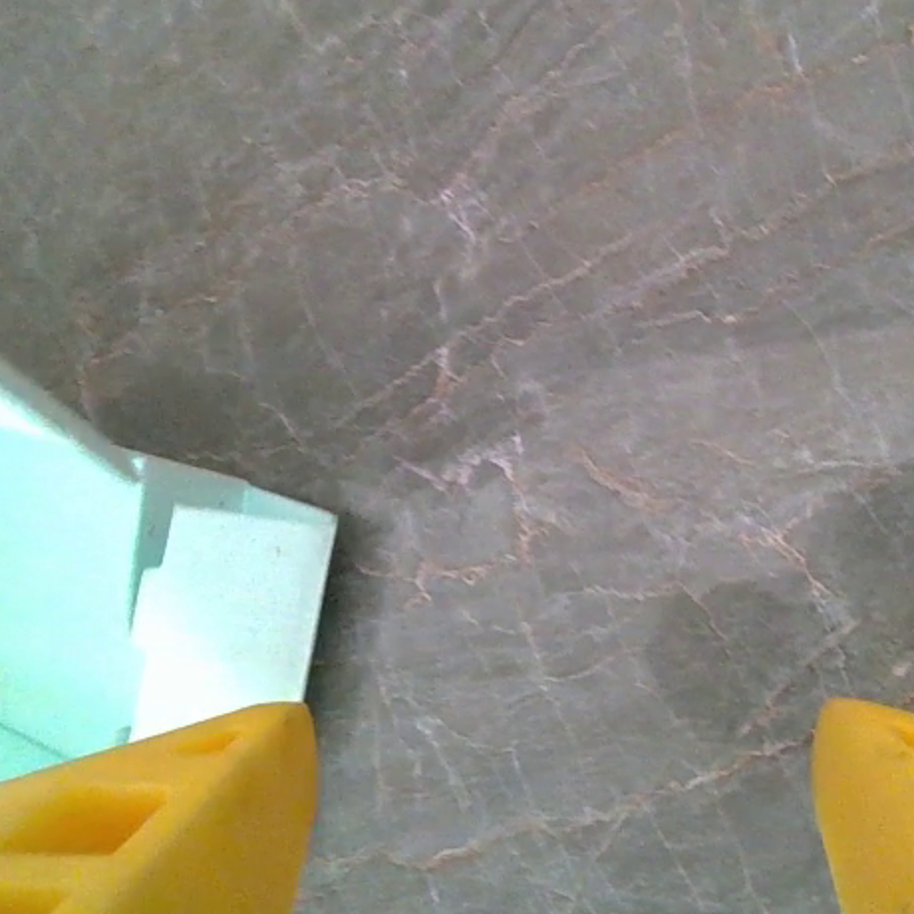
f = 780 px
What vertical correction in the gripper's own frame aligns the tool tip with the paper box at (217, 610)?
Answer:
Down 1.7 inches
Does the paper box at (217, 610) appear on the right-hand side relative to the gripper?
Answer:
No
